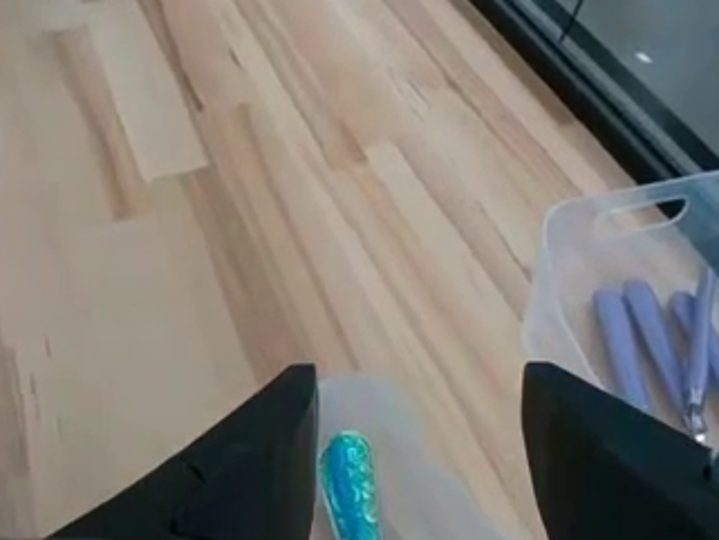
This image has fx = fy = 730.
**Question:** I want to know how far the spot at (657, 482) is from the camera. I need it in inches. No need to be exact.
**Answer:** Somewhere near 3 inches.

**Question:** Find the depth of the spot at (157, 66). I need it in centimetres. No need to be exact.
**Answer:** About 51 centimetres from the camera.

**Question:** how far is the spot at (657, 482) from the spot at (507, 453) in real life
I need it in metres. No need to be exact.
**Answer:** Looks like 0.29 metres.

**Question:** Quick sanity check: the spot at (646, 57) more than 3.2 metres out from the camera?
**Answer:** no

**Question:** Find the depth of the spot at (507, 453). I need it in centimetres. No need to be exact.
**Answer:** I'd estimate 35 centimetres.

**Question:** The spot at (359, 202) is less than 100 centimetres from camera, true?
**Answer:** yes

